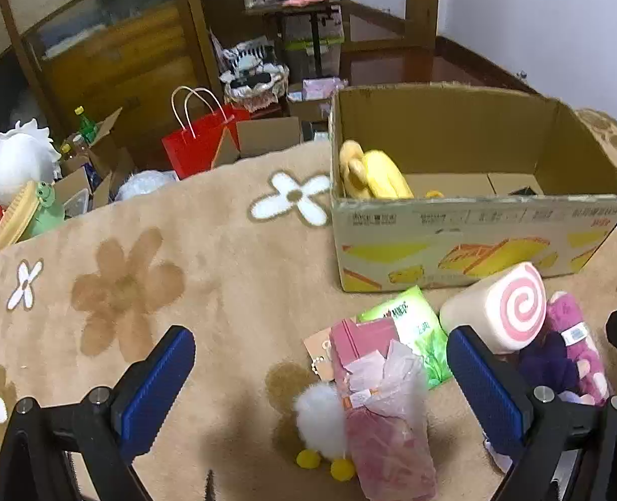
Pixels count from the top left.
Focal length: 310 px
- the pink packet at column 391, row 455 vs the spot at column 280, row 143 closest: the pink packet at column 391, row 455
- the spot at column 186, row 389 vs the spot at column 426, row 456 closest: the spot at column 426, row 456
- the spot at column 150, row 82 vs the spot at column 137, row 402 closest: the spot at column 137, row 402
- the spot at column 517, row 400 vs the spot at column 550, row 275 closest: the spot at column 517, row 400
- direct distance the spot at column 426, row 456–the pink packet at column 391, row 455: 2.3 cm
